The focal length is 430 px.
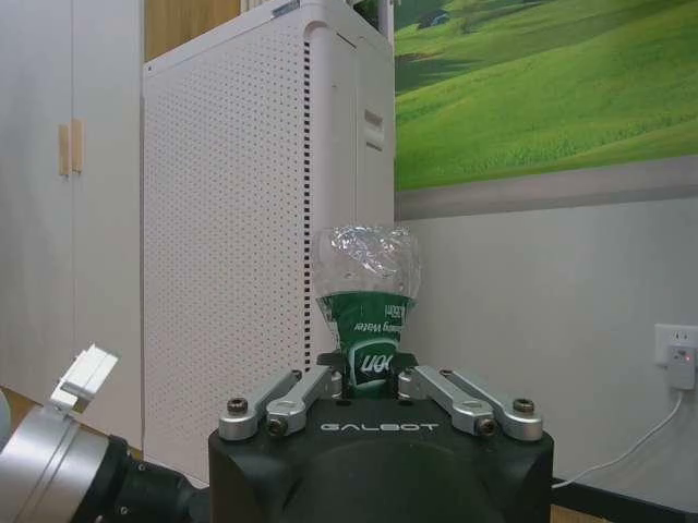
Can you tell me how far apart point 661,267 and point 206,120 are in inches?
38.98

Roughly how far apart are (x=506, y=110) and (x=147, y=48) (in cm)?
94.2

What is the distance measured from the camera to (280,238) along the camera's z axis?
77.1 centimetres

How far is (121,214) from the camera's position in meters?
1.147

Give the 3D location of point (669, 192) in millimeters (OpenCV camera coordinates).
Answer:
(659, -146, 858)

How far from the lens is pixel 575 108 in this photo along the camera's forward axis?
0.956m

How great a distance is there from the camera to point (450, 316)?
113.4cm

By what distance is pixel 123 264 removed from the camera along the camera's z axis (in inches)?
45.05

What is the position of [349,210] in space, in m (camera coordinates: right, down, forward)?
(0.009, -0.101, 0.803)

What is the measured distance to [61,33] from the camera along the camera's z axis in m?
1.360

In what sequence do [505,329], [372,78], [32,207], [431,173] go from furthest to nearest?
[32,207] → [431,173] → [505,329] → [372,78]

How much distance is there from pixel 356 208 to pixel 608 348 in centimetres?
63.1

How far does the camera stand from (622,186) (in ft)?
2.967

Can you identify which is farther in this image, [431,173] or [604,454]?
[431,173]

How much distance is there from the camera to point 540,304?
3.288ft

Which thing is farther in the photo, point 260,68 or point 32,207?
point 32,207

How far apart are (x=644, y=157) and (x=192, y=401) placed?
109.2 cm

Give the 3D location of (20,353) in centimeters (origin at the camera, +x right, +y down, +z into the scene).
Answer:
(-122.0, 33.7, 158.6)

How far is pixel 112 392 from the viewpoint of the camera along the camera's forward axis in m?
1.184

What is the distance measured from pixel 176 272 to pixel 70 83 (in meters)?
0.844

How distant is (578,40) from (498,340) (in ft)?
2.352

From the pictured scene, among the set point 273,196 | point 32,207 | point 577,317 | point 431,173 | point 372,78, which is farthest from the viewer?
point 32,207

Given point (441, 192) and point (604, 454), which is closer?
point (604, 454)
